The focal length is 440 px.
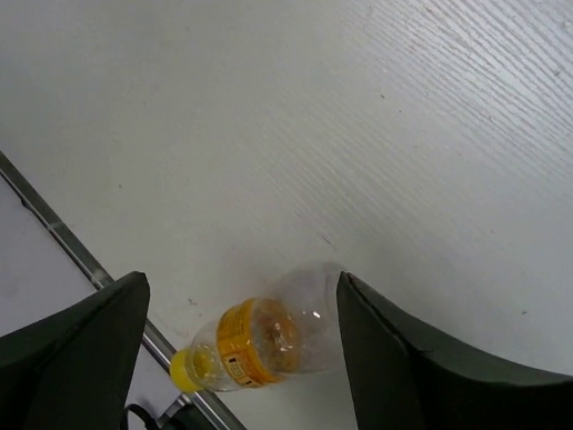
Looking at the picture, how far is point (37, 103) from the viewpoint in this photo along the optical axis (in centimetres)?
36.4

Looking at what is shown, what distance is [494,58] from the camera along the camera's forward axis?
0.251 m

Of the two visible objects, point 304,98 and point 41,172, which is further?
point 41,172

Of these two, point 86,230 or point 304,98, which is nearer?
point 304,98

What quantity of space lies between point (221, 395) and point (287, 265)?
124 millimetres

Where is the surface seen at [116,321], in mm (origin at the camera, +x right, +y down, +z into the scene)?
(-45, 28, 110)

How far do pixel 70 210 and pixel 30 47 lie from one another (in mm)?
142

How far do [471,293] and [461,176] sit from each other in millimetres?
72

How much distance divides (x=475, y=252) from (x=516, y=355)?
2.63 inches

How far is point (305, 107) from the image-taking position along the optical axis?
0.949ft

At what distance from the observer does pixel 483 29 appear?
25.1 centimetres

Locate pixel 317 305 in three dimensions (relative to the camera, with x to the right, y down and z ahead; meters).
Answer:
(0.021, 0.063, 0.302)

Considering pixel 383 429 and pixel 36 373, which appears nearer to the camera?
pixel 36 373

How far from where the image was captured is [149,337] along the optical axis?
0.347 metres

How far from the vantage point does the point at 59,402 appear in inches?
3.09

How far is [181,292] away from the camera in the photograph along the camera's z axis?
1.112ft

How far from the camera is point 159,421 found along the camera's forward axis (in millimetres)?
360

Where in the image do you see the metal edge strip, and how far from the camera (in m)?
(68,242), 0.370 m
